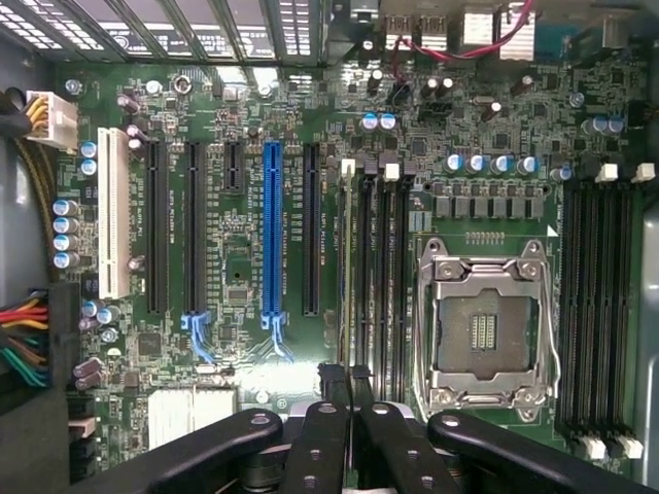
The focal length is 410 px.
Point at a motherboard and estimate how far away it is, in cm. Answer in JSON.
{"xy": [269, 225], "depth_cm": 21.1}
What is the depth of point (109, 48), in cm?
19.7
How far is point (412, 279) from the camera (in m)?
0.22
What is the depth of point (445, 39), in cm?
20.2
